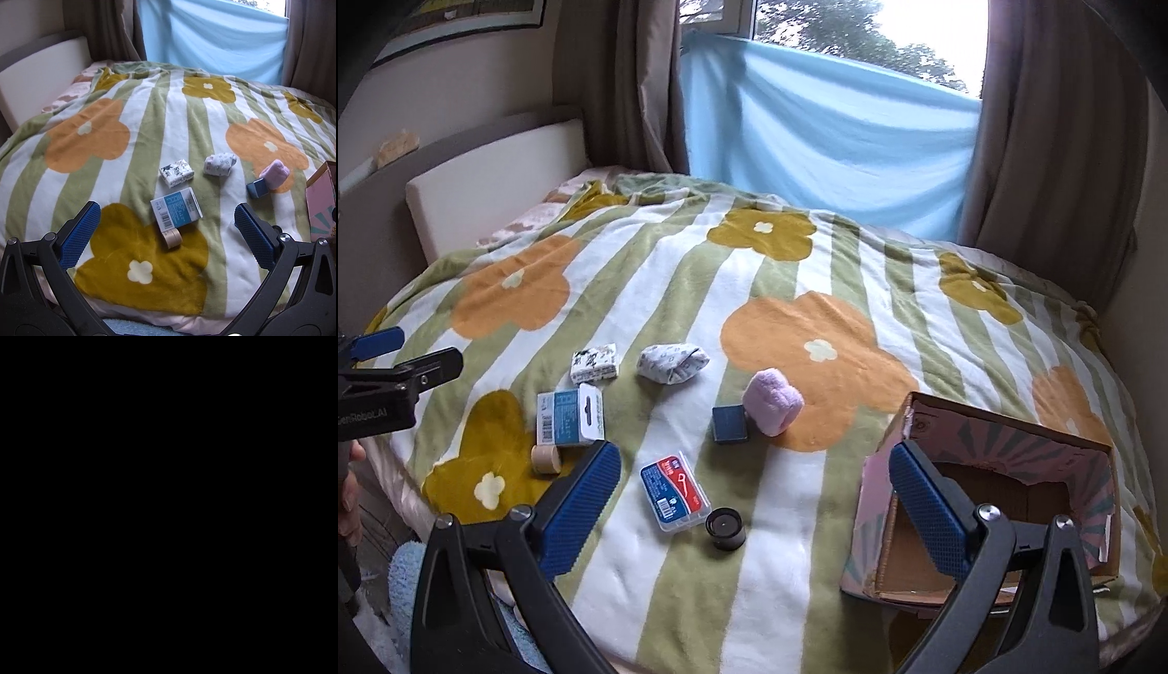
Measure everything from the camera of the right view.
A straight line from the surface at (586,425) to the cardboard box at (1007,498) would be 20 in long.
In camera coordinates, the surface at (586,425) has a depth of 13 in.
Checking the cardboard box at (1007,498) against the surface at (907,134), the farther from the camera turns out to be the surface at (907,134).
